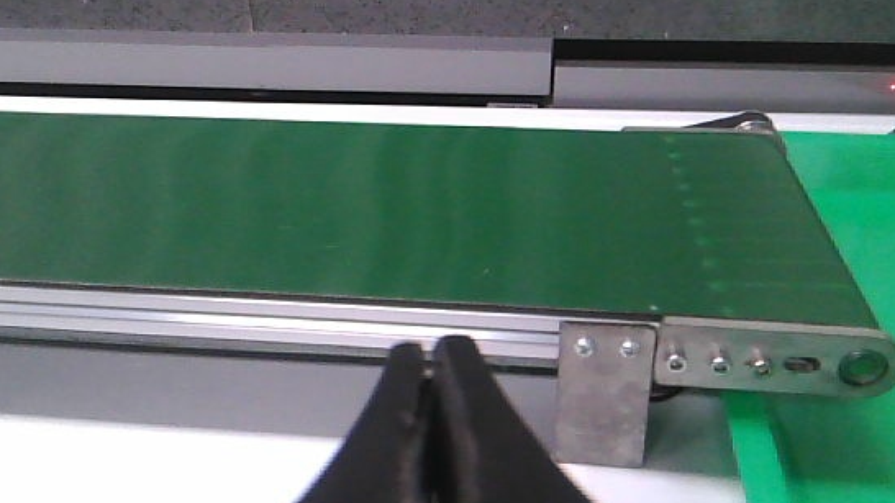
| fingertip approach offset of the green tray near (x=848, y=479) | 0.148 m |
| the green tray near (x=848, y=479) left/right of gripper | right |
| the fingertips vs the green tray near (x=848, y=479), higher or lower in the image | higher |
